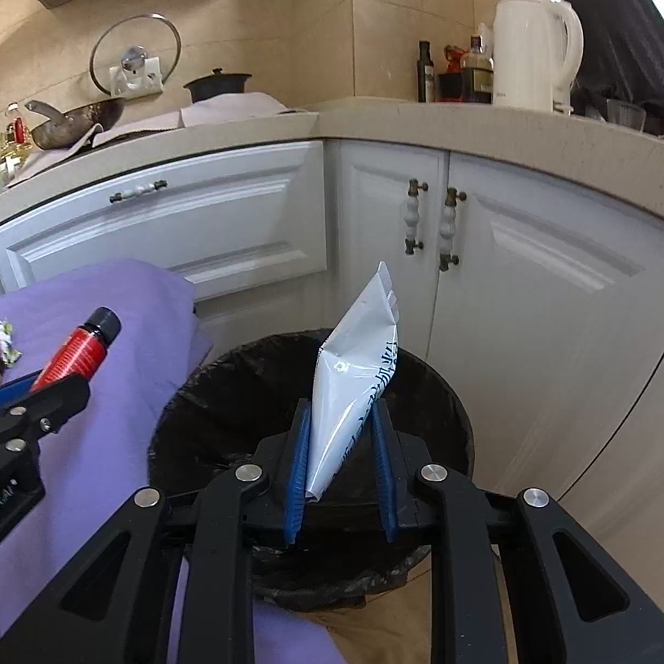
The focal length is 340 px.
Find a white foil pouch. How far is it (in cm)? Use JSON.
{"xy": [355, 365], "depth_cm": 12.6}
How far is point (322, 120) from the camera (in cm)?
61.7
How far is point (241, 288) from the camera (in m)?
0.734
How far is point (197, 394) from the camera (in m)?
0.309
